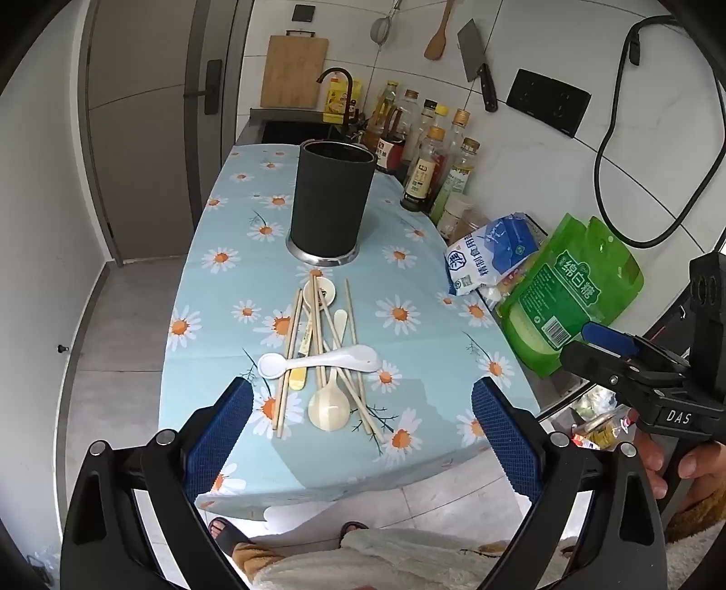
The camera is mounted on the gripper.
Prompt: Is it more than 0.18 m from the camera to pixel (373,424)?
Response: yes

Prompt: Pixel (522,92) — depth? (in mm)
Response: 342 mm

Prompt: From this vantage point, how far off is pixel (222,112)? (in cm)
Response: 95.6 cm

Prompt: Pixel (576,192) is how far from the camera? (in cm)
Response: 30.7 cm

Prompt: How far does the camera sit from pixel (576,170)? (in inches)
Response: 11.7 in

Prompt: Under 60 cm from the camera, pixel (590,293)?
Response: yes

